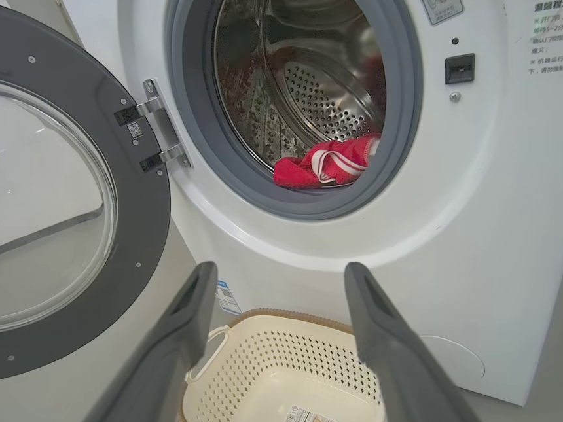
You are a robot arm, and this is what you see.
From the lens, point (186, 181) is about 519 mm away.
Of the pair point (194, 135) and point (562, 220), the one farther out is point (194, 135).
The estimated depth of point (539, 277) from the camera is 297 mm.
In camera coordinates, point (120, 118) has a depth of 421 mm.
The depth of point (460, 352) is 406 mm.
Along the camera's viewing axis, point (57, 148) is 373 mm out.
